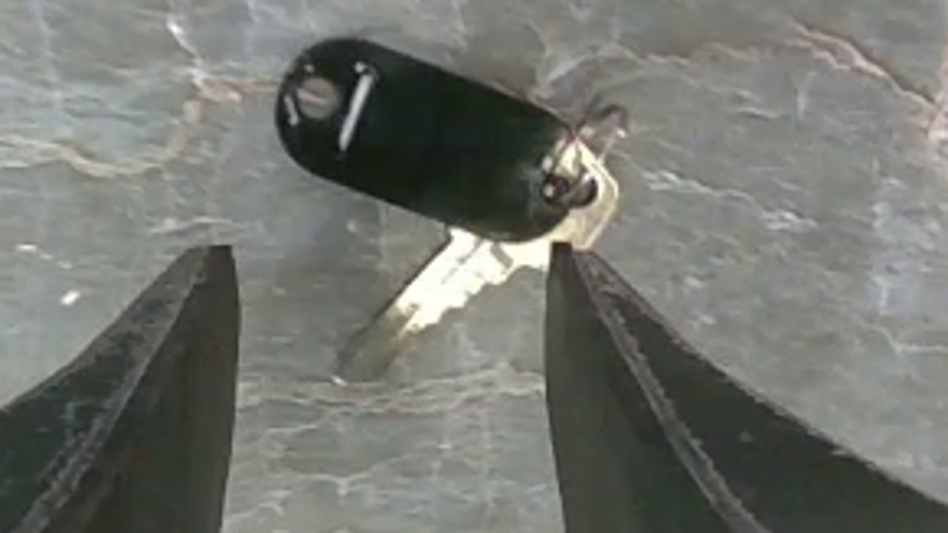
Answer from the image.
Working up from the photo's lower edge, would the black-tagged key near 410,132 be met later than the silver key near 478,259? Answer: Yes
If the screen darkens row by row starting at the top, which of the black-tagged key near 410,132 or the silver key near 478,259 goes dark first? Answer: The black-tagged key
